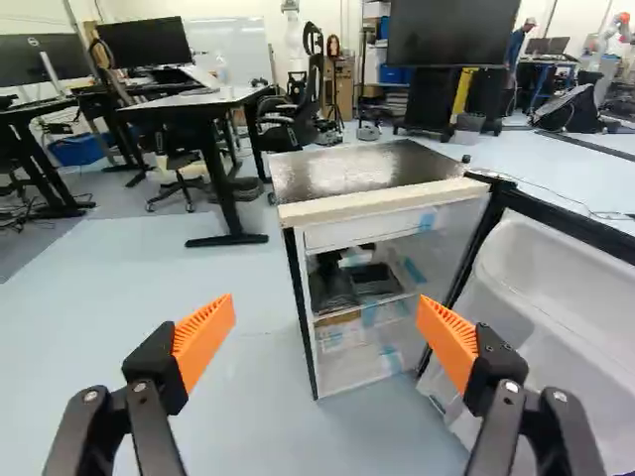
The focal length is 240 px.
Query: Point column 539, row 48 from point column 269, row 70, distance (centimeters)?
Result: Roughly 530.6 centimeters
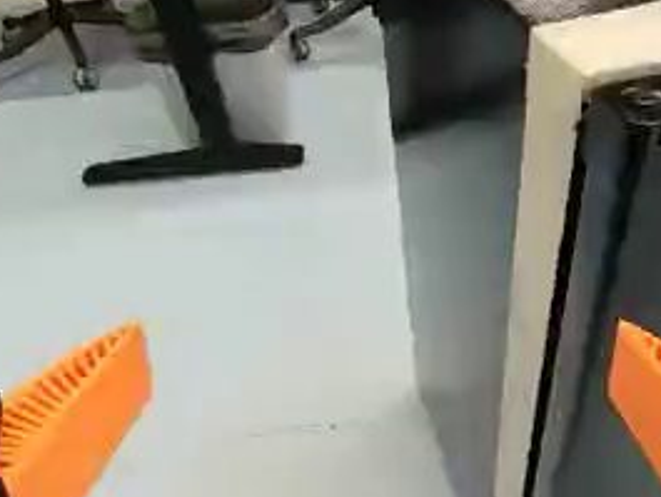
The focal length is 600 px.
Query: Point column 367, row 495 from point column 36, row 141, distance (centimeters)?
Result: Roughly 146.9 centimeters
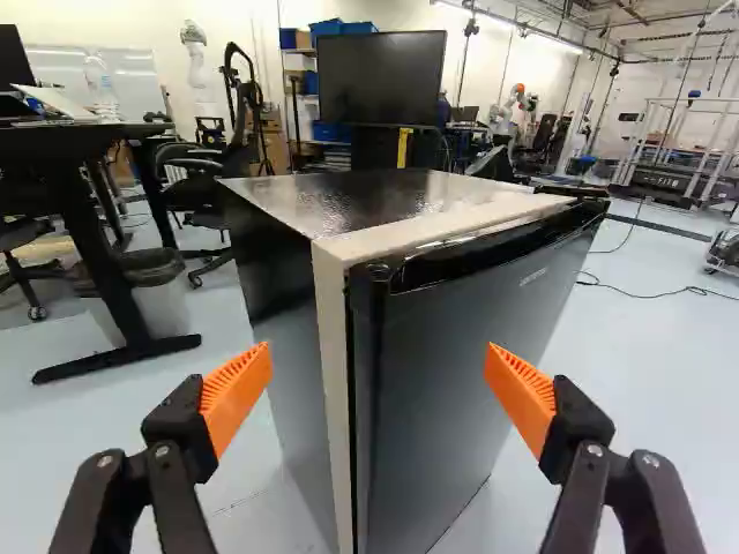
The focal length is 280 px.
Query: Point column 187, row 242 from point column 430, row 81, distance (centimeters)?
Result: Roughly 307.0 centimeters
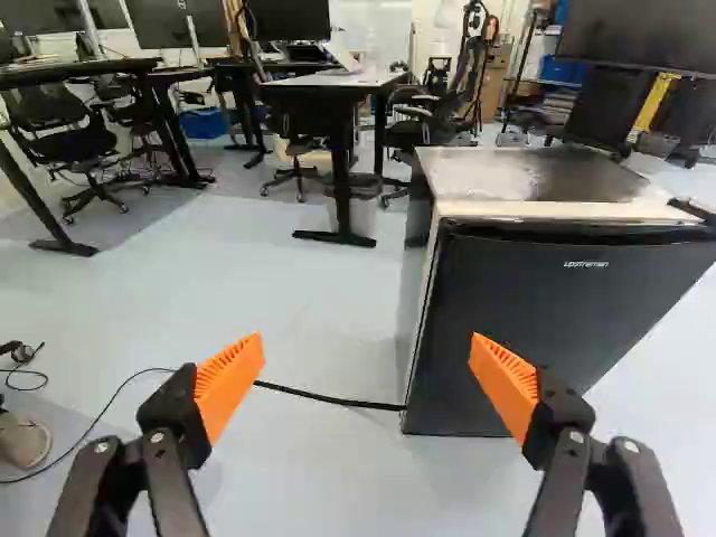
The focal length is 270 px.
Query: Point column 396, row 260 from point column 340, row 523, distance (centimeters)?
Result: Roughly 122.3 centimeters
